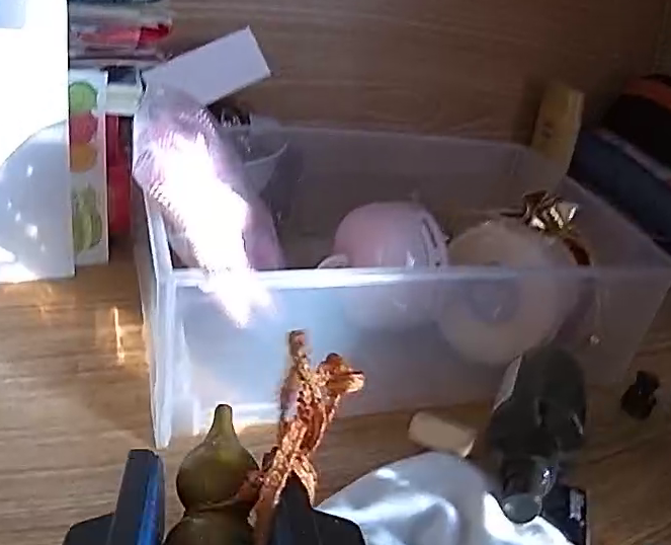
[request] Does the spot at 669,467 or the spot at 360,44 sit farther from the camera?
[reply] the spot at 360,44
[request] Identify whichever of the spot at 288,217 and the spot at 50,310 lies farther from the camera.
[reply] It's the spot at 288,217.
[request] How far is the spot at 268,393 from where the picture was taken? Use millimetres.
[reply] Estimated at 240 mm.
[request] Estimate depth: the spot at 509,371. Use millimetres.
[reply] Roughly 266 mm from the viewpoint.
